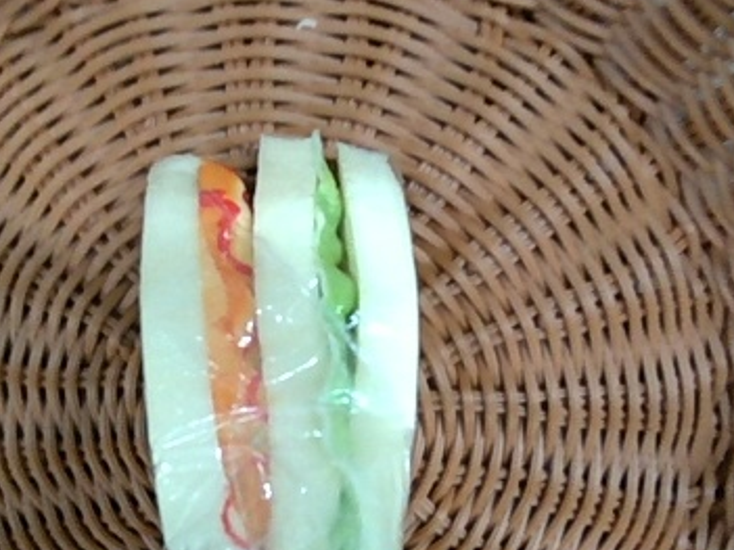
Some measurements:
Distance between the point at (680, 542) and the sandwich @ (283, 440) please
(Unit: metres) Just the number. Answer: 0.12
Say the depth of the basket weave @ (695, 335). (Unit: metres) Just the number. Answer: 0.19
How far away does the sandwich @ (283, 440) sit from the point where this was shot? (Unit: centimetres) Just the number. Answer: 14
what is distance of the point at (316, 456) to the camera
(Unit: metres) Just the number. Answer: 0.14
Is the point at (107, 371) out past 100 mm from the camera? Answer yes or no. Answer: yes
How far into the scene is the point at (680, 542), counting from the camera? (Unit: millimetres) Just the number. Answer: 199
